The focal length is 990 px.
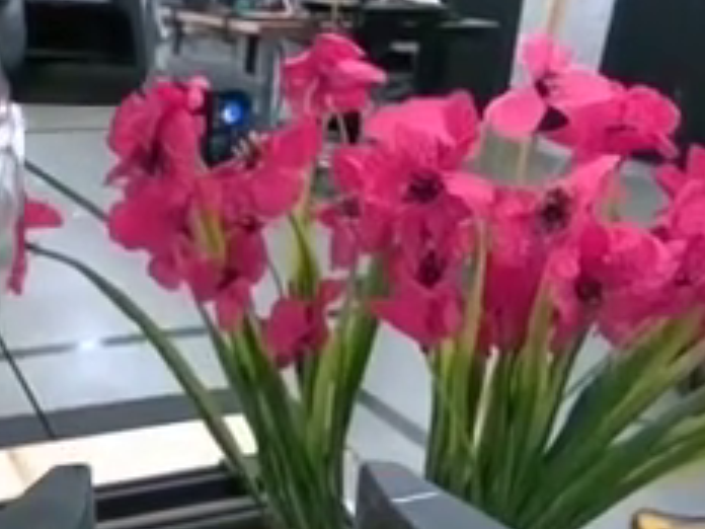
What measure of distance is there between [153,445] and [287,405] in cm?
49.0

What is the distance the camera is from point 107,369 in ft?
9.624

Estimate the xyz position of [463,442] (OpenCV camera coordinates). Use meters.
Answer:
(0.033, 0.056, 0.318)

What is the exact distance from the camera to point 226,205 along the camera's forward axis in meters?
0.288

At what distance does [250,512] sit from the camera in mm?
695

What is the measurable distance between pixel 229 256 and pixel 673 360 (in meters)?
0.132

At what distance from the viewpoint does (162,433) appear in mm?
805

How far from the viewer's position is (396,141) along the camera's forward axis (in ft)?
0.867

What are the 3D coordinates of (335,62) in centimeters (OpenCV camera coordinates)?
(-0.7, -6.3, 32.1)

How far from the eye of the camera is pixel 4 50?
24.2 centimetres

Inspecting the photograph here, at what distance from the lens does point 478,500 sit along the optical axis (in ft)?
1.067

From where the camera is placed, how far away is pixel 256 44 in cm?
526.9

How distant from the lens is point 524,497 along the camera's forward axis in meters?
0.326

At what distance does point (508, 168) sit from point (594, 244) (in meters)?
0.031

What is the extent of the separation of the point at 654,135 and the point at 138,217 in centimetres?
15.6

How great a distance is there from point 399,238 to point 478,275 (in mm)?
23

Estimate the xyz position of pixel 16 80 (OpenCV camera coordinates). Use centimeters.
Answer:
(-9.2, -5.1, 26.0)
